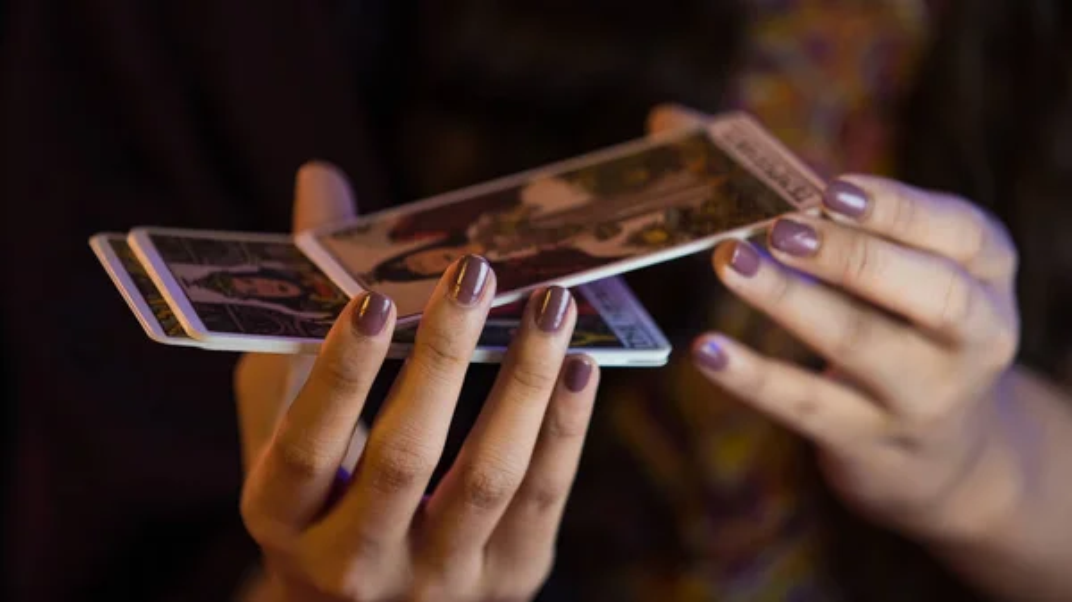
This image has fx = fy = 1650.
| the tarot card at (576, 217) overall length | 0.114 m |
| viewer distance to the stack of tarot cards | 0.381 m |
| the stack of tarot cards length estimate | 0.155 m |
